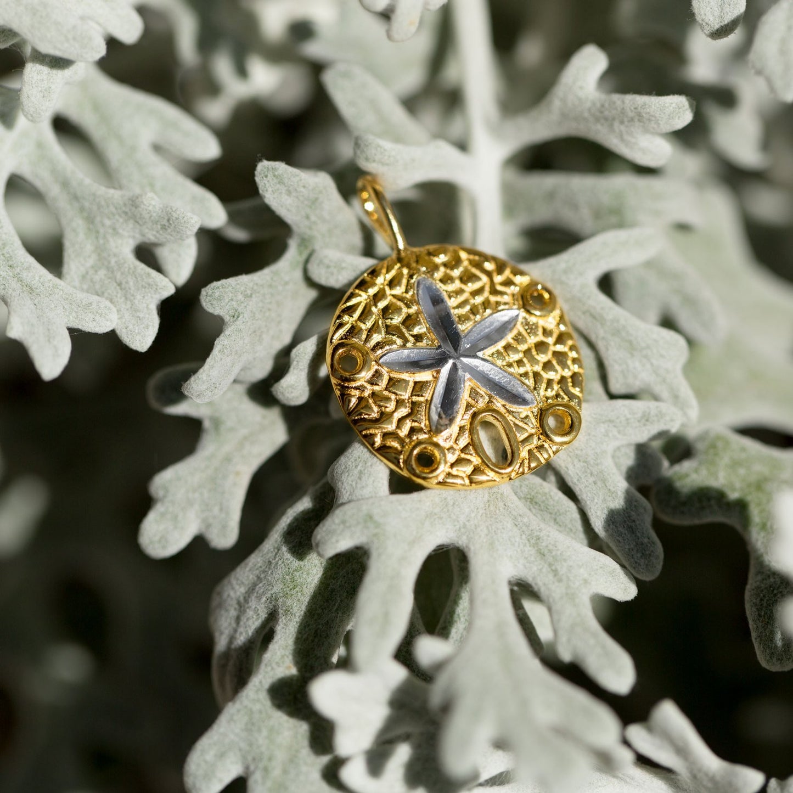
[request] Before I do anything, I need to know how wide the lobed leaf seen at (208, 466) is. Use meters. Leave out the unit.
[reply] 0.01
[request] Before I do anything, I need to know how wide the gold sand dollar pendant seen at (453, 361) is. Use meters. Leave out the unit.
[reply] 0.02
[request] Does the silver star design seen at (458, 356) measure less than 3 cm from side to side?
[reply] Yes
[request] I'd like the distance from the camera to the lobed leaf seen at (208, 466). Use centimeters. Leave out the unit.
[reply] 13
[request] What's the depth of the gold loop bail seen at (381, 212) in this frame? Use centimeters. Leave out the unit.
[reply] 13
